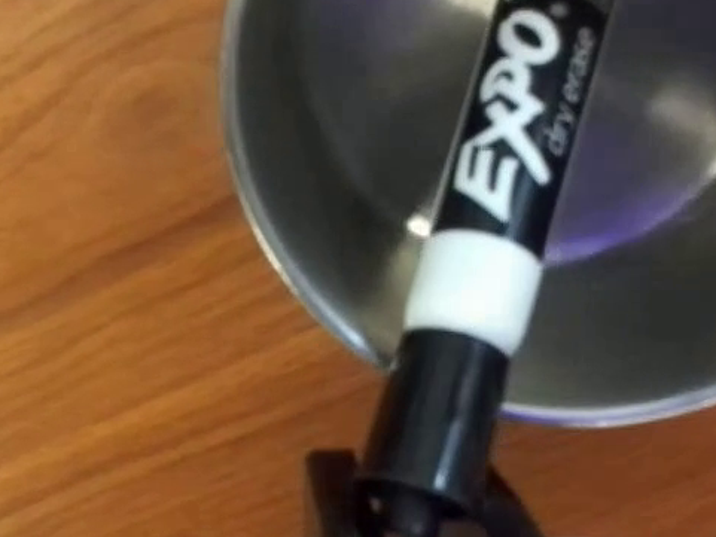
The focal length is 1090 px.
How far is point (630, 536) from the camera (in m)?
0.241
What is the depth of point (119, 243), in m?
0.239
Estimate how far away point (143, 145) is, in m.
0.230
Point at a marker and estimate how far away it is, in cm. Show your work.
Position in the image: (478, 272)
Opposite edges: (445, 178), (556, 208)
Span in pixels = sqrt((556 - 445)^2 + (208 - 178)^2) = 115 px
Real span ≈ 1.6 cm
Depth = focal length * real span / span in pixels = 1090 * 1.6 / 115 = 15.2 cm
